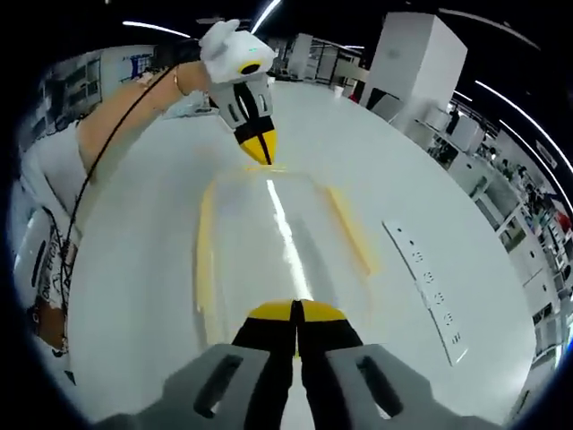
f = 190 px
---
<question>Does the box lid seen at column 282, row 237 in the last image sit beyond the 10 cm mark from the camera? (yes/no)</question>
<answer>Yes</answer>
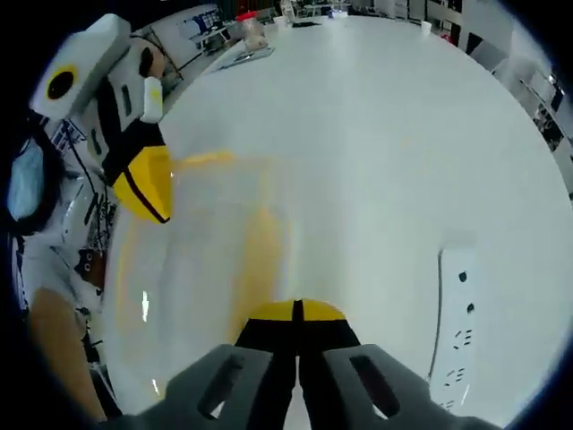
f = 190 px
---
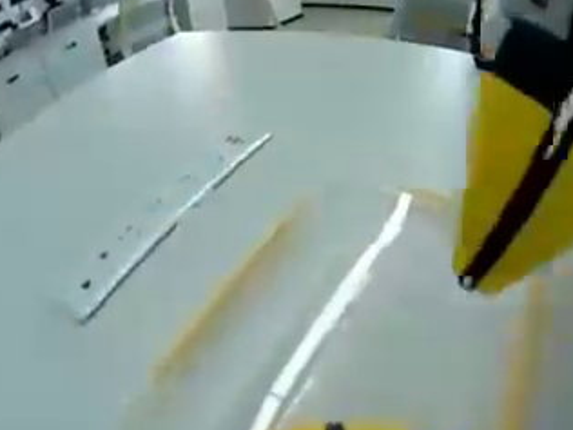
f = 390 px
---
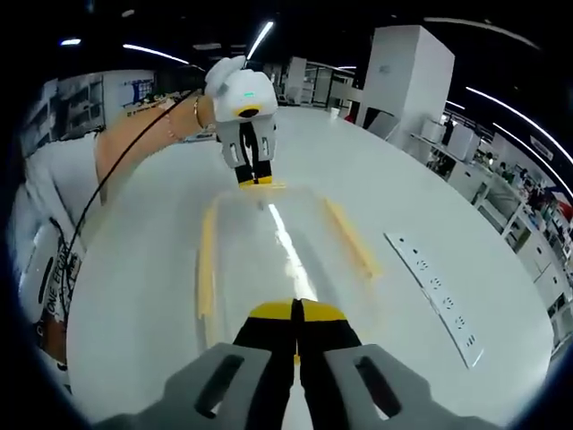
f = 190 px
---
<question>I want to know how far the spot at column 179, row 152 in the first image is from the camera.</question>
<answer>36.3 cm</answer>
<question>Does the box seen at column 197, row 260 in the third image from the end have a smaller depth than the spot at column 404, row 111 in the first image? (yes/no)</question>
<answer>Yes</answer>
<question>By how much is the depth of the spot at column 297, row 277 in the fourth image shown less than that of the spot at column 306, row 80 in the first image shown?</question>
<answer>475.9 cm</answer>
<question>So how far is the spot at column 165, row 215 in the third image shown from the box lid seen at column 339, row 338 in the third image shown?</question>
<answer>20.4 cm</answer>
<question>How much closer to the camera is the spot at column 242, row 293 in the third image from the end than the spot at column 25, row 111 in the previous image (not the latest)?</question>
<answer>156.3 cm</answer>
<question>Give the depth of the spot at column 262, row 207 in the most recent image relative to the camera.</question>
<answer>33.7 cm</answer>
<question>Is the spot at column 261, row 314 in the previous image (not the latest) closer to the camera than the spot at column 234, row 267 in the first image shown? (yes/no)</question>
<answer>No</answer>
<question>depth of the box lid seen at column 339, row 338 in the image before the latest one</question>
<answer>23.1 cm</answer>
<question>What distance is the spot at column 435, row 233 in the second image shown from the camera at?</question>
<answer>14.8 cm</answer>
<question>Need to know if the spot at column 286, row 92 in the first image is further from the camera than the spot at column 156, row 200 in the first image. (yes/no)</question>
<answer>Yes</answer>
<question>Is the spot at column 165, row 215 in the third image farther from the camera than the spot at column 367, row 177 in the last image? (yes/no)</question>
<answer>No</answer>
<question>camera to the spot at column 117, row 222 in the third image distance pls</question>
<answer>35.4 cm</answer>
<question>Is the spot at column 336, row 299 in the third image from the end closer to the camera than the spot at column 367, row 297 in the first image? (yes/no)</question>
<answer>Yes</answer>
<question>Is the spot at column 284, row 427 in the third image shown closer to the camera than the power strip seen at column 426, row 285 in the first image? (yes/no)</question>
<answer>Yes</answer>
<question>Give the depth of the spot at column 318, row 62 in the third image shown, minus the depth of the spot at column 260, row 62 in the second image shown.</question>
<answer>22.9 cm</answer>
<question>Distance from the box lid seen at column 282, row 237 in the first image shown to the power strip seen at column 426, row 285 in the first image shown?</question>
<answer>24.4 cm</answer>
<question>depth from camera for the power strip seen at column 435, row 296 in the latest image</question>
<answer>22.2 cm</answer>
